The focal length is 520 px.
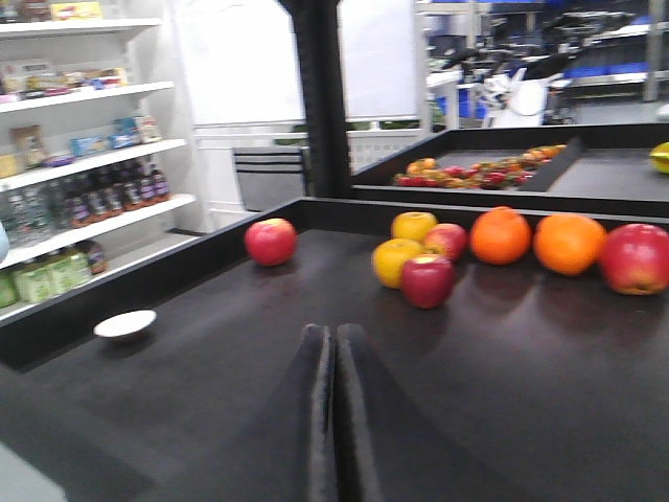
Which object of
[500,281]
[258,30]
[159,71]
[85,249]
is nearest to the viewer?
[500,281]

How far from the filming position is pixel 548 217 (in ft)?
2.81

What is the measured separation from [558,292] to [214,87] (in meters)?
1.87

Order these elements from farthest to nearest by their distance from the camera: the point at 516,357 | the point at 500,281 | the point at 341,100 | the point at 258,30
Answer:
the point at 258,30, the point at 341,100, the point at 500,281, the point at 516,357

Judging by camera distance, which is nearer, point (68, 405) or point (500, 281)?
point (68, 405)

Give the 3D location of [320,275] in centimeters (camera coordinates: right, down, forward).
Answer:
(-1.9, 7.1, 91.8)

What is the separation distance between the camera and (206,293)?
90.0 cm

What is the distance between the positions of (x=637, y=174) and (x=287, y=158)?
50.05 inches

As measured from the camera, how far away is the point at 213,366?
2.204 ft

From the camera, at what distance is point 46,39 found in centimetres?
247.2

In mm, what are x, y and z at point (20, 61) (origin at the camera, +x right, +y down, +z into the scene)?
(-1414, -799, 2381)

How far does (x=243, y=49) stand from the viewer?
209.6cm

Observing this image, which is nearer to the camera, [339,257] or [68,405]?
[68,405]

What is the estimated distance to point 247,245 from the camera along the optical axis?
38.23 inches

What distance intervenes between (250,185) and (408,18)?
3.350 ft

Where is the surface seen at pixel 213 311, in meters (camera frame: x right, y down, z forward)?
(-0.187, 0.121, 0.830)

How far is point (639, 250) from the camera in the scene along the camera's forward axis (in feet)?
2.25

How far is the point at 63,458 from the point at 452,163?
1326 mm

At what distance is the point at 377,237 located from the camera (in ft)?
3.50

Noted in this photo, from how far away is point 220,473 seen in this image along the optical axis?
0.209ft

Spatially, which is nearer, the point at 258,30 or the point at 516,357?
the point at 516,357

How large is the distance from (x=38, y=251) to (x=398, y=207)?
1842 mm

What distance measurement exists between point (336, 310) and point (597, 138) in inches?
45.05
